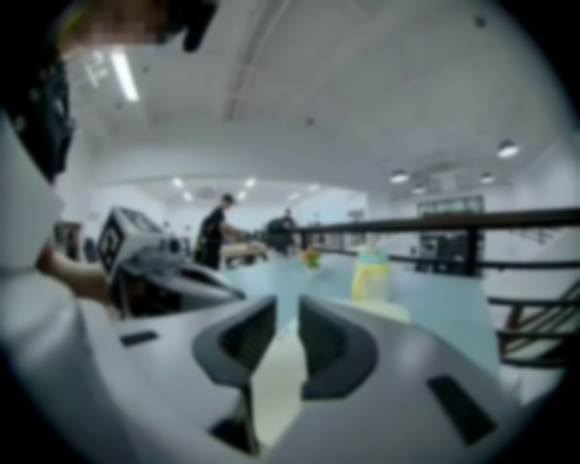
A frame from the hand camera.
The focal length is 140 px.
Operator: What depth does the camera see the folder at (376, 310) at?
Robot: ~26 cm.
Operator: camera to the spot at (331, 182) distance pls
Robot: ~367 cm.
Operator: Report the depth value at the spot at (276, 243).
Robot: ~161 cm.
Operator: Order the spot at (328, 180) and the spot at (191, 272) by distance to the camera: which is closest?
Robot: The spot at (191, 272).
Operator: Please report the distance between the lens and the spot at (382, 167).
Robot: ~413 cm.
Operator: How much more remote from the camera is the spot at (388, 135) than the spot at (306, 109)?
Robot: ~45 cm.
